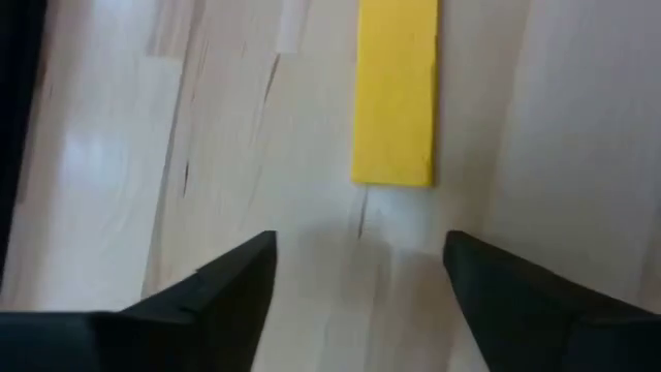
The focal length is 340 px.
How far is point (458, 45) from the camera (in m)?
0.108
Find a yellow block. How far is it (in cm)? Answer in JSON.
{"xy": [398, 25], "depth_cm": 10.9}
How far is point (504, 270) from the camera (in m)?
0.077
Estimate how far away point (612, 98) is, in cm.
9.5
